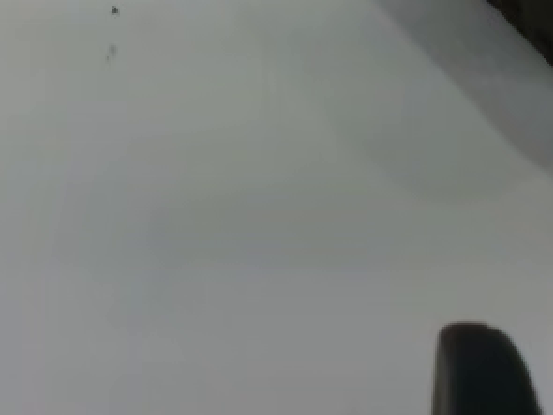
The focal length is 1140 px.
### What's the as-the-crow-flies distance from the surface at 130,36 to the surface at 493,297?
0.193 m

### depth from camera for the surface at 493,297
0.453 m

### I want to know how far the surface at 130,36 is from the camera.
0.504 m

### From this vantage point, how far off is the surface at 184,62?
0.498 m

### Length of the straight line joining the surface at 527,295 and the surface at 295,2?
0.165 m

